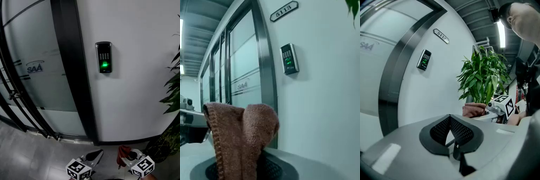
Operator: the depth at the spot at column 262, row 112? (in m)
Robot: 0.07
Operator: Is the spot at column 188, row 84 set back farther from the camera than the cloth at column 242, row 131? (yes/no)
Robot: Yes
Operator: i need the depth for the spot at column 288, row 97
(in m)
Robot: 0.50
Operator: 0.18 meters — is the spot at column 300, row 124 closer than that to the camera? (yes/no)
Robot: No
